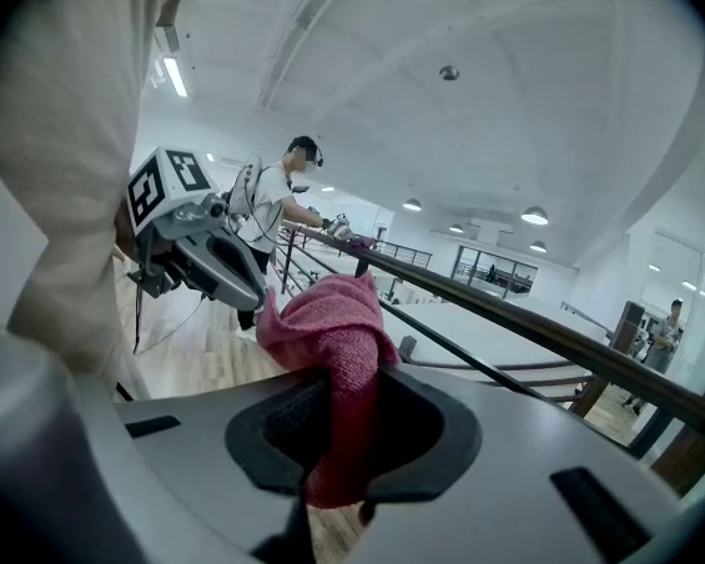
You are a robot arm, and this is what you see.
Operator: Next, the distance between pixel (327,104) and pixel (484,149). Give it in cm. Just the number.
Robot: 352
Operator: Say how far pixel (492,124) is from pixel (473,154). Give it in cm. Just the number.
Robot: 108
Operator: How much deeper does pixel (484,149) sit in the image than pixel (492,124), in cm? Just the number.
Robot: 74
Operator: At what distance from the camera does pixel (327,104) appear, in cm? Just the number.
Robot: 297
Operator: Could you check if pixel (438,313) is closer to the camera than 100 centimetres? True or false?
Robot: False
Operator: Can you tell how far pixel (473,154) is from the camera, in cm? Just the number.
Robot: 336
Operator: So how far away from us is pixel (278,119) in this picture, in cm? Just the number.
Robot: 346
